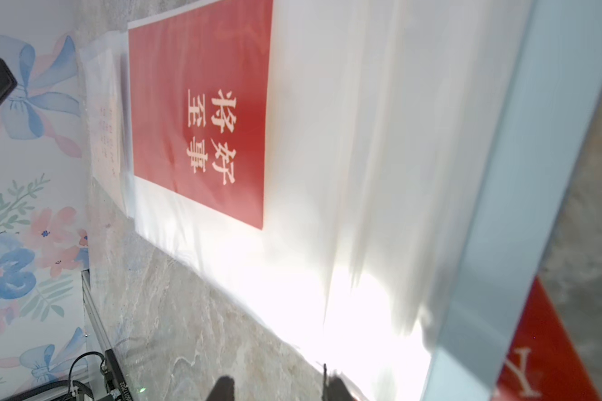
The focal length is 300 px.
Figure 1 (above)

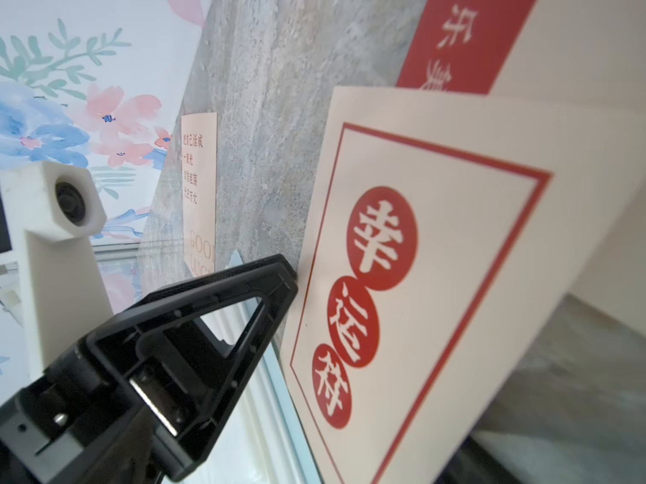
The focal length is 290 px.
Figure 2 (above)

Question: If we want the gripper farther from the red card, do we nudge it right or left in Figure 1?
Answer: right

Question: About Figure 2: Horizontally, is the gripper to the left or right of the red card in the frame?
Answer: left

